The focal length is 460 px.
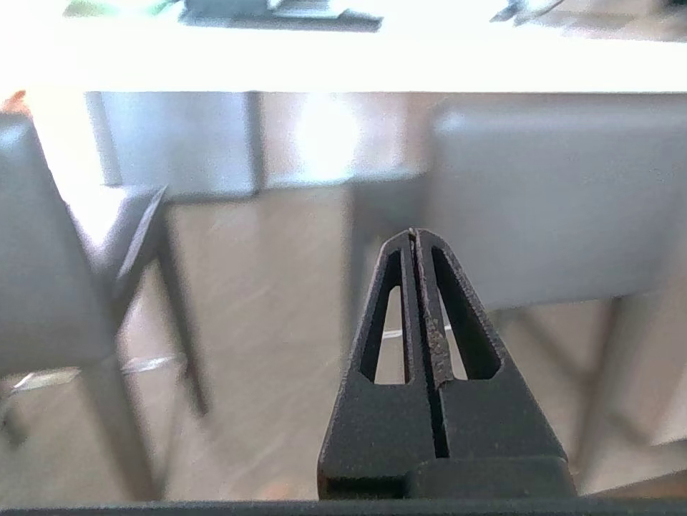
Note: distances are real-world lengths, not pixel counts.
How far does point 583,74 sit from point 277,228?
64.55 inches

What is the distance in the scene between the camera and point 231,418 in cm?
114.5

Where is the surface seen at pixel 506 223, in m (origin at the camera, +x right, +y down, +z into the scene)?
(0.199, -0.041, 0.550)

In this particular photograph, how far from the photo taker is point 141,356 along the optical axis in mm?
1336

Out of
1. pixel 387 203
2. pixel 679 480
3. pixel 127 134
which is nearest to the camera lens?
pixel 387 203

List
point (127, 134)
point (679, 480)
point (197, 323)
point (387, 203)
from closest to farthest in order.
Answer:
1. point (387, 203)
2. point (679, 480)
3. point (197, 323)
4. point (127, 134)

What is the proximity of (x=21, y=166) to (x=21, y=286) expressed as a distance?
0.119m

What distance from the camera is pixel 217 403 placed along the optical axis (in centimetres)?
118.3

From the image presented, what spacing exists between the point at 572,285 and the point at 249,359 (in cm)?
94.7

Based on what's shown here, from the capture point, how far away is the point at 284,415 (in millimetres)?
1147

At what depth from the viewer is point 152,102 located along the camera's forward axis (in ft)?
6.687

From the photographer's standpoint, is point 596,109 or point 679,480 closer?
point 596,109

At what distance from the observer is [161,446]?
1074mm

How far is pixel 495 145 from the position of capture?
0.500m

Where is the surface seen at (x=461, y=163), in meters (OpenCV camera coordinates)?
(0.131, -0.104, 0.505)

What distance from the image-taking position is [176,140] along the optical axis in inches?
84.44

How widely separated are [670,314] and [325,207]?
1.579m

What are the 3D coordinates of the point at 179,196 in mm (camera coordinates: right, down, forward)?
(-772, -291, 2267)

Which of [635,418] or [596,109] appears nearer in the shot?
[596,109]

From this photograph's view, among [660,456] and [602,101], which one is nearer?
[602,101]

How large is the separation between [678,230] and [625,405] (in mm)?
587

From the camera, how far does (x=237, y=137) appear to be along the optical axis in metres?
2.176

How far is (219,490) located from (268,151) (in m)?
1.720
